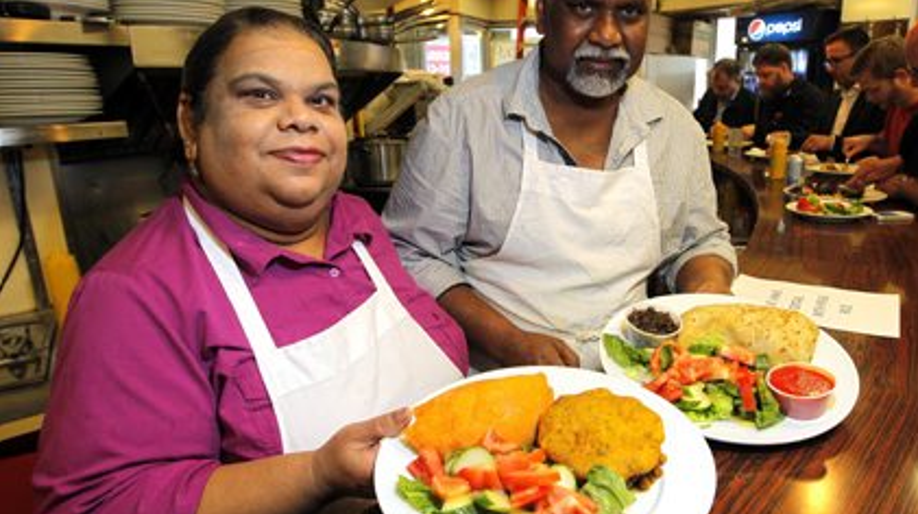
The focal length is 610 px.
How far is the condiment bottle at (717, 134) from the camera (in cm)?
592.8
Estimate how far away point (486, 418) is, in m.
0.972
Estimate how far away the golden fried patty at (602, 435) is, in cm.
92.0
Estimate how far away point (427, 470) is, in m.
0.882
